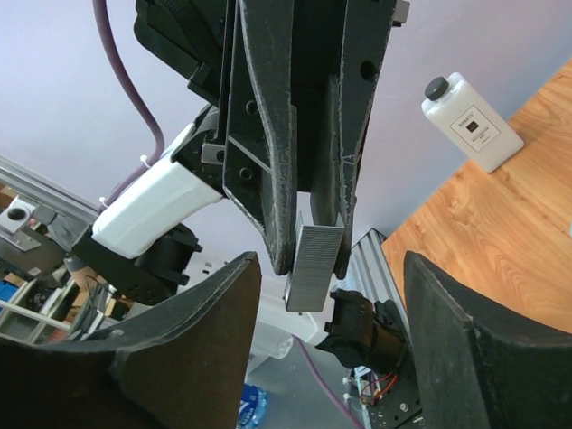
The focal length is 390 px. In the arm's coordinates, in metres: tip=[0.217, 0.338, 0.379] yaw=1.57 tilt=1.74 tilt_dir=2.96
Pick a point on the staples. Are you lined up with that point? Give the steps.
Staples: at (314, 264)
Going straight down, the gripper lands at: (315, 261)
Offset right in the image ≈ 0.016 m
Offset up in the image ≈ -0.023 m
Image right, in the arm's axes = (cos(yaw), sin(yaw)) = (cos(1.57), sin(1.57)) = (0.001, 1.000)
Image up, in the arm's axes = (-sin(yaw), cos(yaw)) = (-1.000, 0.001)
Move = offset right · image right + offset up · image up = 0.016 · (0.001, 1.000) + (-0.023) · (-1.000, 0.001) = (0.023, 0.016) m
Target = tip + move = (0.217, 0.338) + (0.023, 0.016) = (0.240, 0.354) m
Distance to move = √(0.023² + 0.016²) = 0.028 m
Lined up (within 0.02 m)? 0.028 ≥ 0.02, so no
